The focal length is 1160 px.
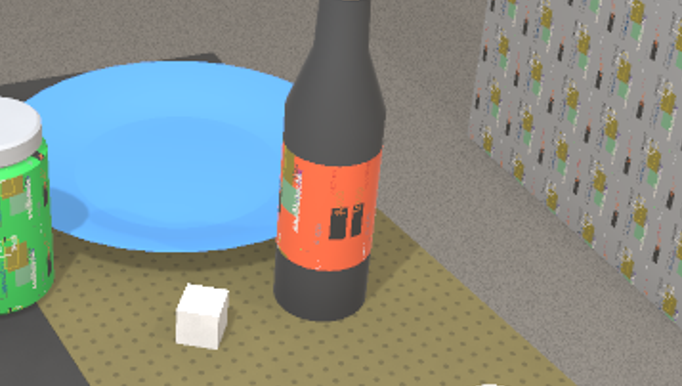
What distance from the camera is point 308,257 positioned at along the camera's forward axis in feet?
2.32

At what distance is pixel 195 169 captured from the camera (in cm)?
86.0

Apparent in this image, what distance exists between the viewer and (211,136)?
0.90 m

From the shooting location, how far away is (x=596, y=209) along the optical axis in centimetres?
193.3

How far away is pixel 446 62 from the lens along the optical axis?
8.244 feet

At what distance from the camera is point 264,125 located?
913mm

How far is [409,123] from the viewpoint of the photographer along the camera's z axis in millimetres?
2278
